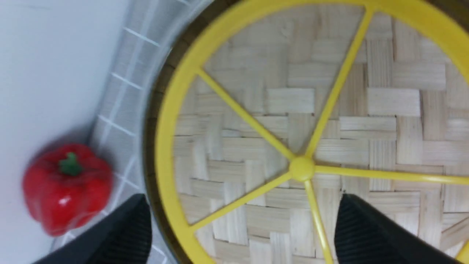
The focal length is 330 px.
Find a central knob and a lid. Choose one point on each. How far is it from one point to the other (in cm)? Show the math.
Central knob: at (301, 168), depth ≈ 19.6 cm
Lid: at (384, 102), depth ≈ 18.7 cm
Gap in the image plane ≈ 5.9 cm
Depth gap = 19.6 − 18.7 = 0.9 cm
Straight-line distance = √(gap in the image plane² + depth gap²) = √(5.9² + 0.9²) = 6.0 cm
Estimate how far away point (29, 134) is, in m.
0.272
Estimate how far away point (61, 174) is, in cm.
29.9
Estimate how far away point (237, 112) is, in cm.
21.4
